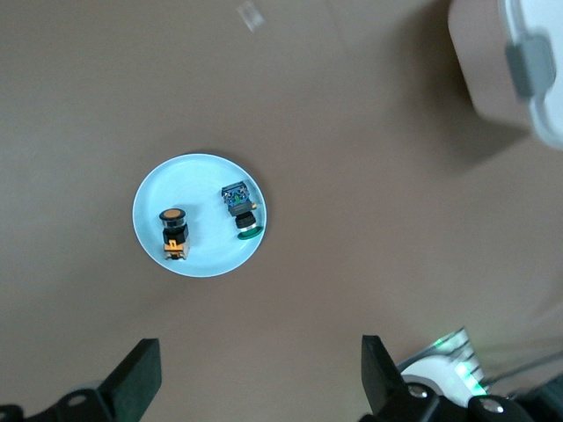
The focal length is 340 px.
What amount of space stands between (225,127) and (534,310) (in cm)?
68.6

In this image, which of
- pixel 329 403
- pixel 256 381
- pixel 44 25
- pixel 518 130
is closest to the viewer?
pixel 44 25

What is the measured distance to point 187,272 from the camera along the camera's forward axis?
0.510 meters

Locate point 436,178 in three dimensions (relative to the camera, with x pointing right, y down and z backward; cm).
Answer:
(24.4, -5.8, -54.2)

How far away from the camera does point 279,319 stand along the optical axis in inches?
22.83

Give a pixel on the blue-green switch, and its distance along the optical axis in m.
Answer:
(240, 209), 0.474 m

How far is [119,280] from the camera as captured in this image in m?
0.511

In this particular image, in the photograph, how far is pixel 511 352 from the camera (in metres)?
0.697

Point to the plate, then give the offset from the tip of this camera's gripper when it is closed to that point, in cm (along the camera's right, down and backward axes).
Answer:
(201,181), offset (-10.7, -10.9, -31.7)

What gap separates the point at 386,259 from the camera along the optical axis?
576 mm

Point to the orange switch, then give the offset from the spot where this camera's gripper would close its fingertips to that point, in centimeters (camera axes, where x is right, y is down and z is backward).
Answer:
(173, 233), offset (-14.0, -3.7, -30.1)

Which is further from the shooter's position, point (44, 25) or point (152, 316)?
point (152, 316)

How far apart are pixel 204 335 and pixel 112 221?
238 mm

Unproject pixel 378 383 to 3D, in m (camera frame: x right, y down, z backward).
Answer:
(0.033, 0.060, -0.120)

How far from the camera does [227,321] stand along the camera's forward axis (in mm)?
565

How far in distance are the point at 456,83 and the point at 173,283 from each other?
52.0 centimetres

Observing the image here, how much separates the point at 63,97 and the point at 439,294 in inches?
25.96

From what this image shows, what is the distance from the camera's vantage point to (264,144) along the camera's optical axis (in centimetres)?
48.1

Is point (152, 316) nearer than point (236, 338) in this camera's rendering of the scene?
Yes

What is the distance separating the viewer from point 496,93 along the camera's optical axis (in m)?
0.423
